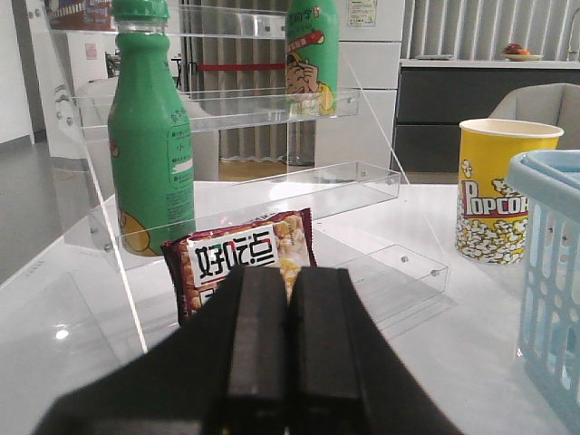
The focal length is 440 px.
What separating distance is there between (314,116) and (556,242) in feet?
0.966

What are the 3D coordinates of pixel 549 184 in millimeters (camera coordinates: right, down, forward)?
(178, -9, 308)

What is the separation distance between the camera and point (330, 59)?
1.736ft

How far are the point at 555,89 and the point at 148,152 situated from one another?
1.702 metres

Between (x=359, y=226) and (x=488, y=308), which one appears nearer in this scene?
(x=488, y=308)

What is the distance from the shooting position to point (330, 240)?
2.187 feet

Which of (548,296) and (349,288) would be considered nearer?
(349,288)

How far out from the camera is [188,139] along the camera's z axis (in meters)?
0.375

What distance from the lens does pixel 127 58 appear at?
34.2 centimetres

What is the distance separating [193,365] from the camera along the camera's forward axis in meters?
0.072

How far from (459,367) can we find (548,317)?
92 mm

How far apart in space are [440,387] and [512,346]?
104mm

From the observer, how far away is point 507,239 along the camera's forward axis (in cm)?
57.7

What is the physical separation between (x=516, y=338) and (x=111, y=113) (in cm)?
43.0

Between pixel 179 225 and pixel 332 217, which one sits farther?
pixel 332 217

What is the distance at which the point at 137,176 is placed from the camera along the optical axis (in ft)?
1.179

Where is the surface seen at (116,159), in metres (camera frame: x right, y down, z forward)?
(-0.141, -0.030, 0.362)

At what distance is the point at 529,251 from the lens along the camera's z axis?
1.228 ft

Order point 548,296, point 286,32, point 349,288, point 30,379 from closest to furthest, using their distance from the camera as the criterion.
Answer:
point 349,288
point 548,296
point 30,379
point 286,32

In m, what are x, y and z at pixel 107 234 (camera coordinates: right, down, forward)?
(-0.146, 0.029, 0.355)

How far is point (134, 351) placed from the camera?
420 millimetres

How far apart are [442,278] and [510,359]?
12.8 cm

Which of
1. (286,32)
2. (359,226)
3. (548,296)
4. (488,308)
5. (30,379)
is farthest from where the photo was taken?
(359,226)
